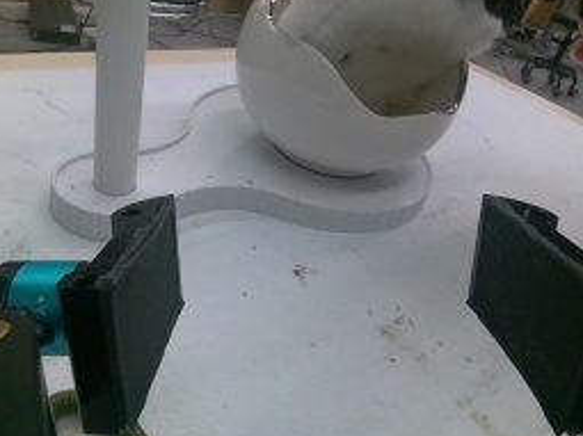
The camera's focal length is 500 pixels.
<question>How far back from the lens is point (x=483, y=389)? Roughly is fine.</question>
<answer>21 cm.</answer>
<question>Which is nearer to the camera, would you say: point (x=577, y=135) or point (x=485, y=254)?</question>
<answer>Point (x=485, y=254).</answer>
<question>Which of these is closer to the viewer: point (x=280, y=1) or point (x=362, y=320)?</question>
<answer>Point (x=362, y=320).</answer>
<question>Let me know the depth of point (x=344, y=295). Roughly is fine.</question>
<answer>24 cm.</answer>
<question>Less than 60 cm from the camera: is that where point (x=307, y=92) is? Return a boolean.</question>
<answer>True</answer>
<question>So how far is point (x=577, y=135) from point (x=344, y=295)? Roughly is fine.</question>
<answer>48 cm.</answer>
